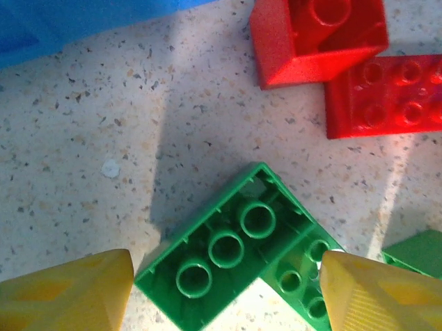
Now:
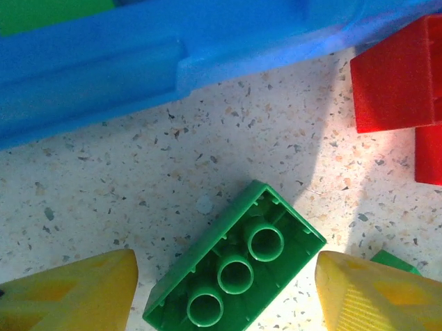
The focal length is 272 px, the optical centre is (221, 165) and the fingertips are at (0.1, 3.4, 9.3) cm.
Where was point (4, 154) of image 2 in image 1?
out of view
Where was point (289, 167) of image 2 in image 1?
[196, 128]
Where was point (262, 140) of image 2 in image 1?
[166, 101]
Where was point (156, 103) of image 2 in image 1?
[24, 58]
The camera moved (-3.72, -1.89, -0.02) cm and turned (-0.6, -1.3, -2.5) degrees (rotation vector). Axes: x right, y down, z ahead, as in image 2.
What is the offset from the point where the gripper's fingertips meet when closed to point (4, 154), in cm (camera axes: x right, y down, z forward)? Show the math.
Same point in image 1: out of view, so can't triangulate
Depth by eye ≈ 10.8 cm
Right of the camera ≈ -8.8 cm
Down from the camera ≈ -0.4 cm
Offset = (right, down, depth) - fingertips = (-8.8, -0.4, 10.8) - (0.1, 3.4, 9.3) = (-8.9, -3.8, 1.5) cm
Would closing now pinch that exact spot? no
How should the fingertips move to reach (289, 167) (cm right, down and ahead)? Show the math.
Same point in image 1: (196, 128)
Lens distortion: small
With the camera's turn undone = (196, 128) rotated by (0.6, 1.3, 2.5) degrees = (204, 124)
Parallax in x = 204 - 289 = -85 px
Pixels from centre = 204 - 221 = -17 px
Depth = (focal length * move right - pixels from centre * move ahead) / parallax = (272 * (-3.72) - (-17) * (-0.02)) / (-85) = (-1011.84 - 0.34) / (-85) = -1012.18 / (-85) = 11.9 cm
Right of the camera = (x - centre x) * depth / focal length = (289 - 221) * 11.9 / 272 = 3.0 cm
Down from the camera = (y - centre y) * depth / focal length = (167 - 165) * 11.9 / 272 = 0.1 cm
Offset = (right, down, depth) - fingertips = (3.0, 0.1, 11.9) - (0.1, 3.4, 9.3) = (2.9, -3.3, 2.6) cm
Would closing now pinch that exact spot? no
